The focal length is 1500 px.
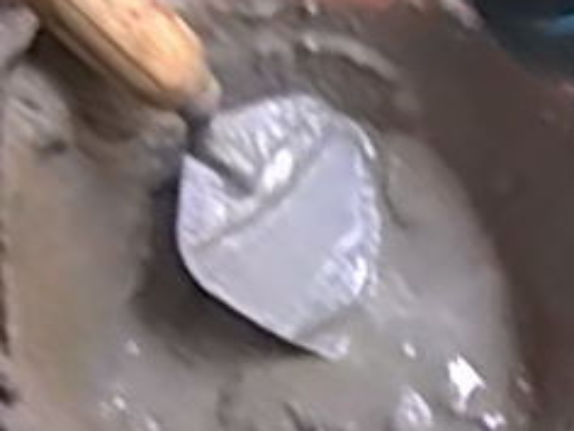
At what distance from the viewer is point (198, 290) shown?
611 millimetres

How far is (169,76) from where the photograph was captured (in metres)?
0.533

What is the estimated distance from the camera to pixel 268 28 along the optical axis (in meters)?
0.584

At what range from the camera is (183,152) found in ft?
1.964

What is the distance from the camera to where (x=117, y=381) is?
0.622 meters

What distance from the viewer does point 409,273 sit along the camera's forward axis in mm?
614

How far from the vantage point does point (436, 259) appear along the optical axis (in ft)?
2.012

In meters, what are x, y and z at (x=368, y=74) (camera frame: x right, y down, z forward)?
(0.032, -0.056, 0.593)

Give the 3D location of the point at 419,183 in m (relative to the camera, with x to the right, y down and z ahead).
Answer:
(0.055, -0.013, 0.617)

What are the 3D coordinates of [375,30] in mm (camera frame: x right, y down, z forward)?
(35, -72, 583)

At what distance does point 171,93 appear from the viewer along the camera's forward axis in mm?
537

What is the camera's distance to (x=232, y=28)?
579 millimetres
